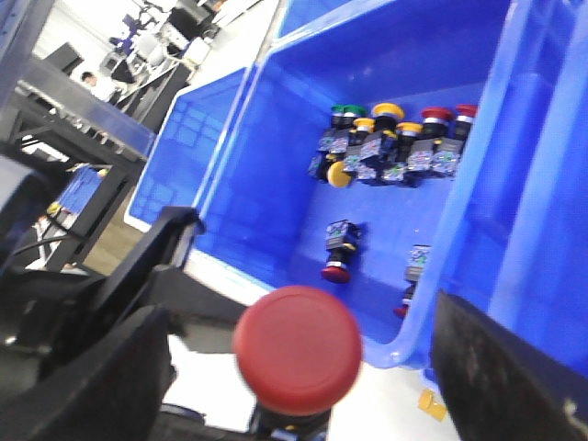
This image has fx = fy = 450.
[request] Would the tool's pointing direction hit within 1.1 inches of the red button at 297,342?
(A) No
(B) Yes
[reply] B
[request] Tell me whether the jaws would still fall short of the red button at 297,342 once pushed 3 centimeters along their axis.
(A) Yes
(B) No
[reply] B
